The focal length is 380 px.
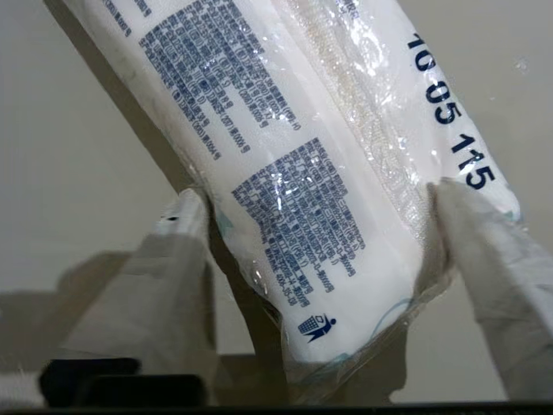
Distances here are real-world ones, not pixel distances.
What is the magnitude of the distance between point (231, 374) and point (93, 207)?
83mm

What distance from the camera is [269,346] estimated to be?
146 mm

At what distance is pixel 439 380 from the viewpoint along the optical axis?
0.153 m

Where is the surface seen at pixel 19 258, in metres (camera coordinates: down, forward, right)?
(0.018, 0.136, -0.091)

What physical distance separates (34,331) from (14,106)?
8.3 cm

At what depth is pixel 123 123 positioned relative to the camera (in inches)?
5.75

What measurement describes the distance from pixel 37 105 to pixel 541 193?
0.213 m

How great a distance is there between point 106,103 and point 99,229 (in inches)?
1.90

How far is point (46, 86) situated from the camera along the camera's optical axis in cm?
14.5

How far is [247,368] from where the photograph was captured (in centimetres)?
14.5

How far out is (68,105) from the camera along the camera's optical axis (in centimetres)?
14.5

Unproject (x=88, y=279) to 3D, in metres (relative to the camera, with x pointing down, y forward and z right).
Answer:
(0.026, 0.138, -0.068)

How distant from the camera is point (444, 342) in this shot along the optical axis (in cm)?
15.5

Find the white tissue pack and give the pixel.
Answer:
[313,173]

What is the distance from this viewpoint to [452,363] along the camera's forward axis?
15.4cm
